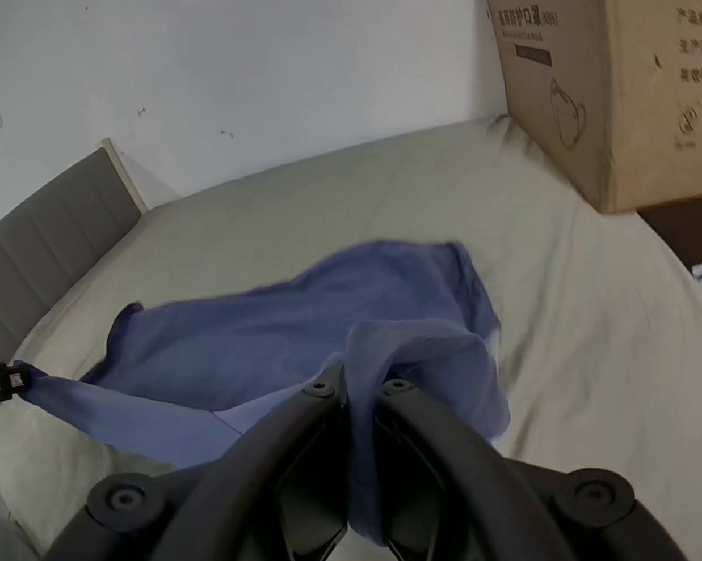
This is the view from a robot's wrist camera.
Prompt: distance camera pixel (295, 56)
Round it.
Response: 80 cm.

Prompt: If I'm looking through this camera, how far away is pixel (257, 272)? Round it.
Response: 56 cm.

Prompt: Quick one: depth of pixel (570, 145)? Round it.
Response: 44 cm.

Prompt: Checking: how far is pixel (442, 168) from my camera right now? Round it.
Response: 64 cm.

